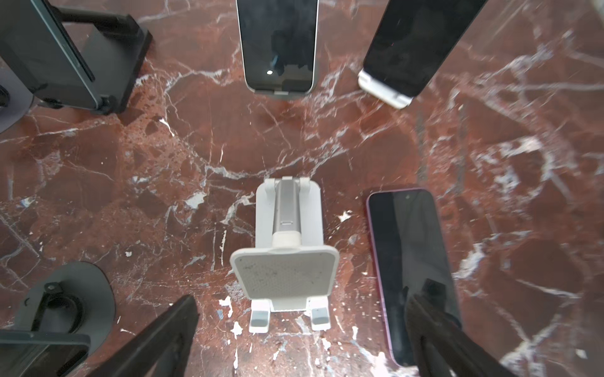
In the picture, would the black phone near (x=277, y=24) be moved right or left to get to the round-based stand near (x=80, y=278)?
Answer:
left
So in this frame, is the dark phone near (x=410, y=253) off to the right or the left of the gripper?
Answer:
right
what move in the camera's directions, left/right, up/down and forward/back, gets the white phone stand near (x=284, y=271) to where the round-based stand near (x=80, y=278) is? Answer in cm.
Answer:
left: 20.0, down: 3.1, forward: 6.7
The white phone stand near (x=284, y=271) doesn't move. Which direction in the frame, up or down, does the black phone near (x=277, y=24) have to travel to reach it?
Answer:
down
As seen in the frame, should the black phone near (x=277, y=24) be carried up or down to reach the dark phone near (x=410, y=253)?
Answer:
down
